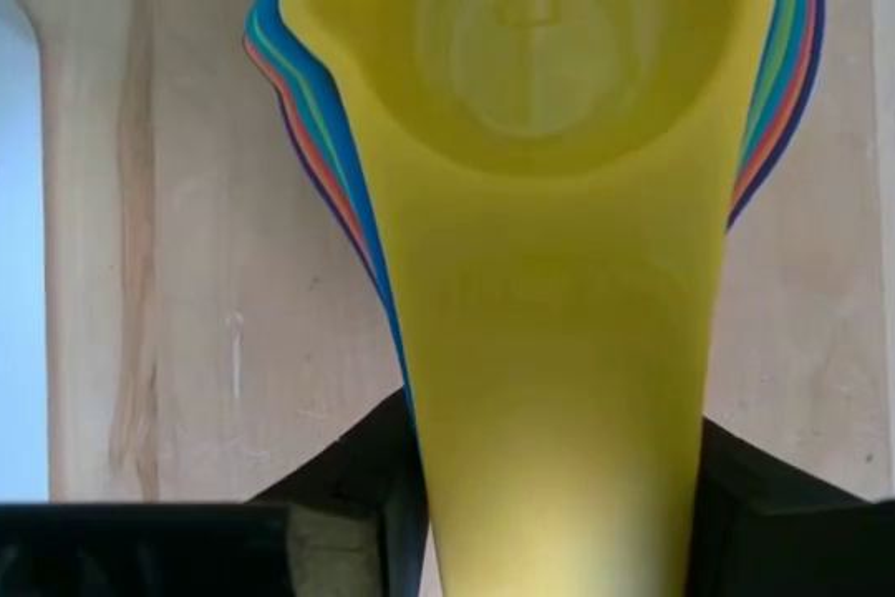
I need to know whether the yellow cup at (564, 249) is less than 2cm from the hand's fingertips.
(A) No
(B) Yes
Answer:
A
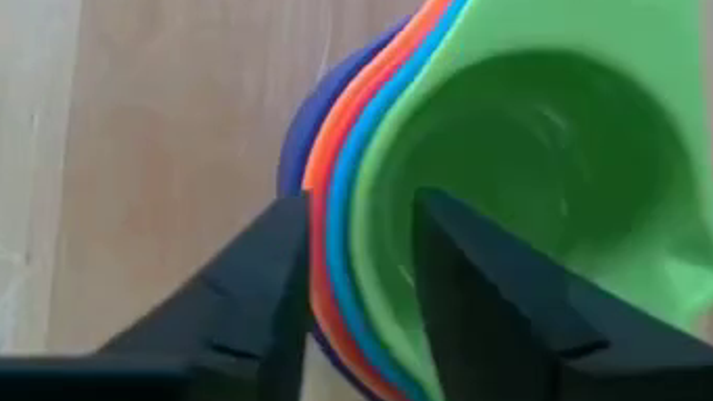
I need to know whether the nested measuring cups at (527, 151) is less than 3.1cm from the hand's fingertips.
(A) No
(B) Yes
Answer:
A
